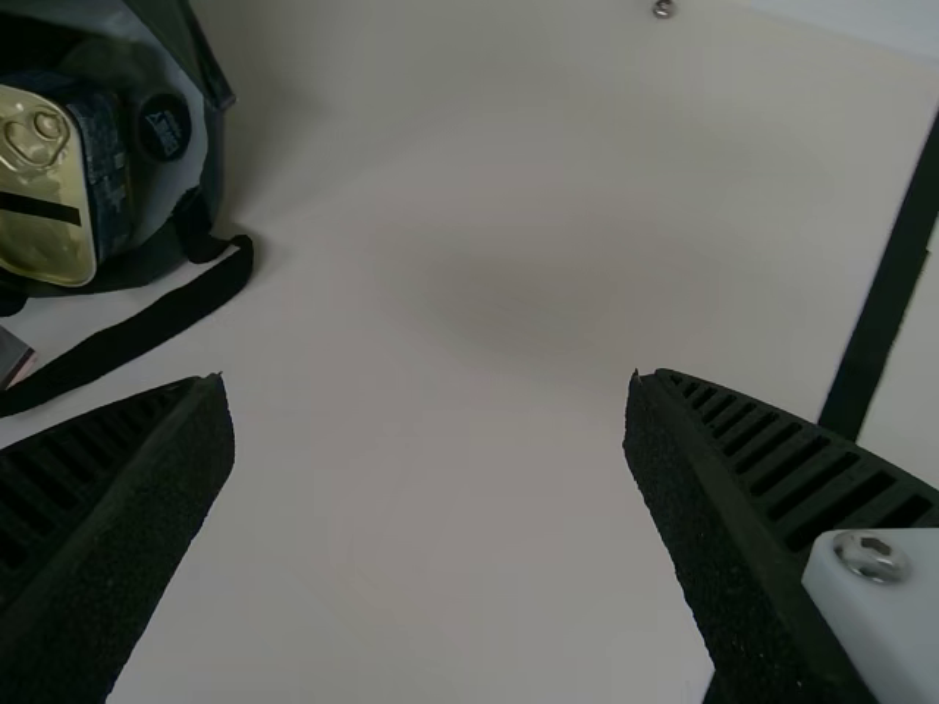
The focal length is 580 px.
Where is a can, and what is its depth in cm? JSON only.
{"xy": [66, 220], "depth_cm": 29.0}
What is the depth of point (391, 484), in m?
0.28
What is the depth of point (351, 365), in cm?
30.2
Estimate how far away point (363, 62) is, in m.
0.36
